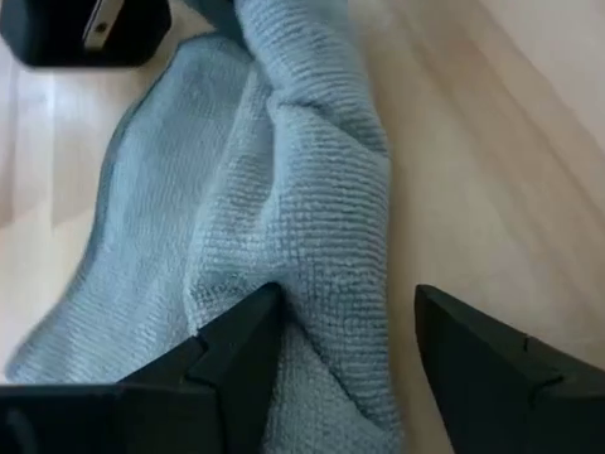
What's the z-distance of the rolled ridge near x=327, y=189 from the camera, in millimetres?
Around 109 millimetres
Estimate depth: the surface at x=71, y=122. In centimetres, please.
Around 22 centimetres
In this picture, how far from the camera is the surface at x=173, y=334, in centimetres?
Around 14 centimetres
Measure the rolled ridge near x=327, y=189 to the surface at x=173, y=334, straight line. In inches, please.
Around 3 inches
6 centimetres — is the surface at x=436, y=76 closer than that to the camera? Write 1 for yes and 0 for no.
0
